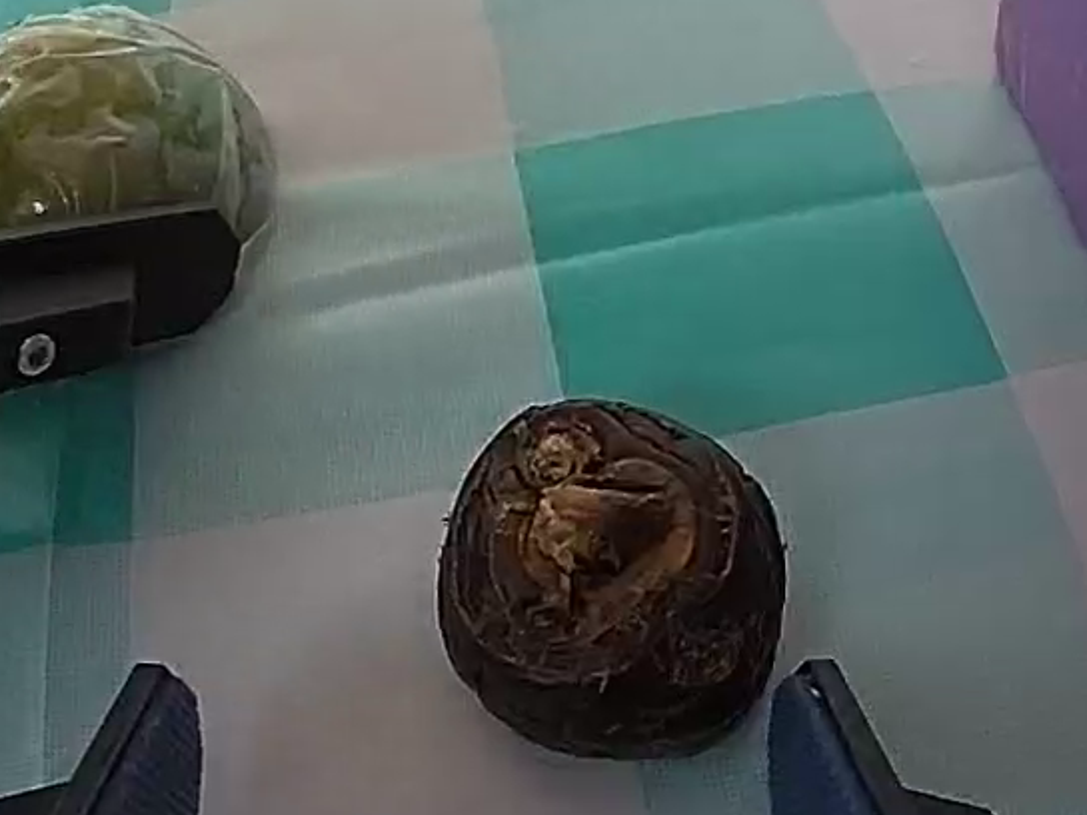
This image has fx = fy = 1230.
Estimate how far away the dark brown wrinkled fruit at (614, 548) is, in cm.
12.7
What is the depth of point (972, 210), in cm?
16.3
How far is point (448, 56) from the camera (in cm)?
19.7
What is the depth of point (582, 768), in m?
0.127
